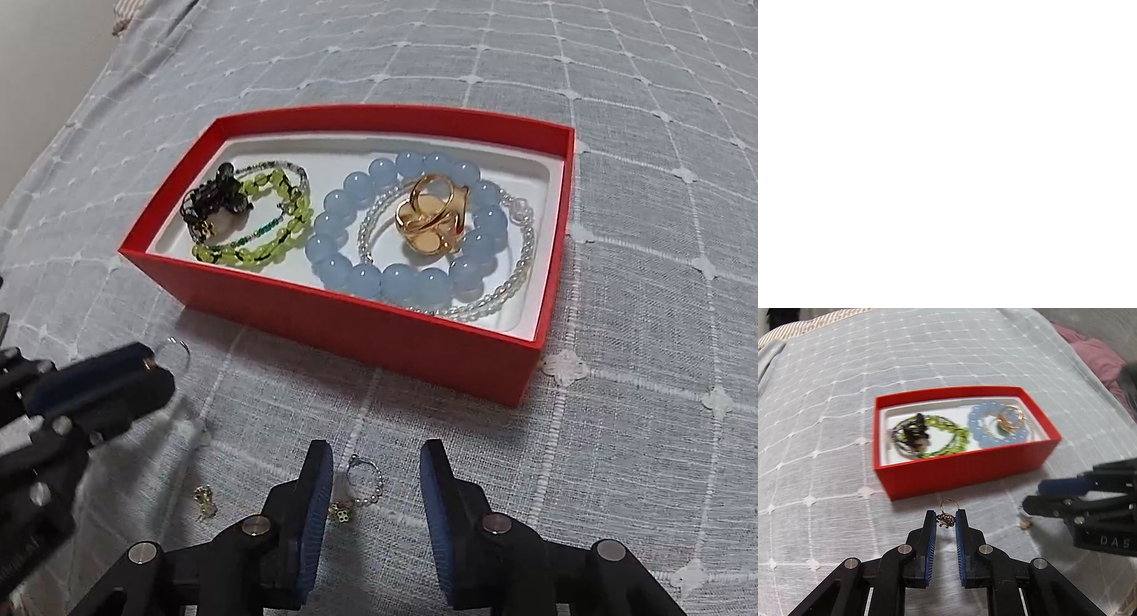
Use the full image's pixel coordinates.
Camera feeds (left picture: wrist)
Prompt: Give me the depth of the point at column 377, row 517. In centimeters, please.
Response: 12.5 centimeters from the camera.

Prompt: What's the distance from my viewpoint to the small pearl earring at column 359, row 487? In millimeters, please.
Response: Somewhere near 133 millimeters.

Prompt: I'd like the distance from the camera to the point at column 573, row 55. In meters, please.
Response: The point at column 573, row 55 sits about 0.261 meters away.

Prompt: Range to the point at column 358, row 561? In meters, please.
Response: It's 0.118 meters away.

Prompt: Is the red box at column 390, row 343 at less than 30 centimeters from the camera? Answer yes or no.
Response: Yes.

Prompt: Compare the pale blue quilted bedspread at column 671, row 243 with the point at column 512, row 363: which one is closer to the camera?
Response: Closer: the point at column 512, row 363

